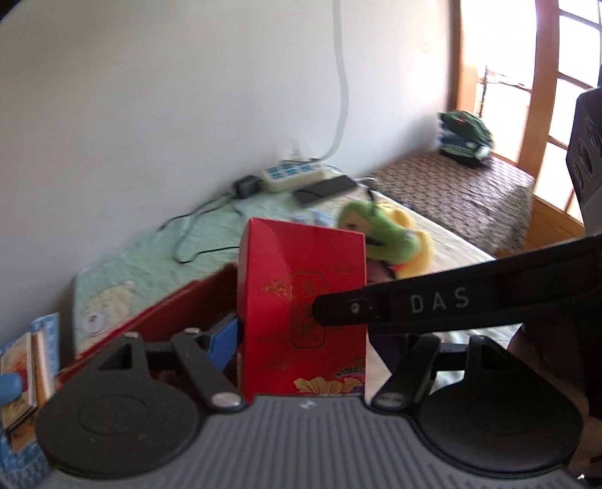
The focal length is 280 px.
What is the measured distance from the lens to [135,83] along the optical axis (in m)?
0.454

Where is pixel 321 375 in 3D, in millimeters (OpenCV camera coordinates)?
(6, 65, 135)

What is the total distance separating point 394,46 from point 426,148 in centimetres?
56.5

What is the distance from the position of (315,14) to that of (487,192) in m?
0.925

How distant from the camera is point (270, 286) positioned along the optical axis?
13.9cm

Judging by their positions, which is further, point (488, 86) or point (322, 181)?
point (488, 86)

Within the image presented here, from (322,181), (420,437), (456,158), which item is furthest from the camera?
(456,158)

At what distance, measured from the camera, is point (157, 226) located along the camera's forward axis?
664mm

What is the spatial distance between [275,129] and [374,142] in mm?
444

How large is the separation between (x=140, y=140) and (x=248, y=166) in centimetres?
31.8

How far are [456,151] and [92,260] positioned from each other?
145.5cm

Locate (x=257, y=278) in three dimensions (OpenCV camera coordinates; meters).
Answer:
(-0.027, 0.014, 0.138)

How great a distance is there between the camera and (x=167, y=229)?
658 mm

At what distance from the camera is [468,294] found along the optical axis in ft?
0.224

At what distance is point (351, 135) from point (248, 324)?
93.3 cm

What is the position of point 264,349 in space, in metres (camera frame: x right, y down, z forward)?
(-0.023, 0.049, 0.131)

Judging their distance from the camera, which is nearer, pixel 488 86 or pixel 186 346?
pixel 186 346

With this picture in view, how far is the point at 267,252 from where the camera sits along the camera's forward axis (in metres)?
0.143

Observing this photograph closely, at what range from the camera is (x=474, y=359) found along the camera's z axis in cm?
7.4

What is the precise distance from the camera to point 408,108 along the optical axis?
1.046 meters

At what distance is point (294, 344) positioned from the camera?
13.5cm

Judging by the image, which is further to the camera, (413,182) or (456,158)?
(456,158)

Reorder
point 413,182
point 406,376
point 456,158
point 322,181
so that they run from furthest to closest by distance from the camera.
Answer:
point 456,158, point 413,182, point 322,181, point 406,376
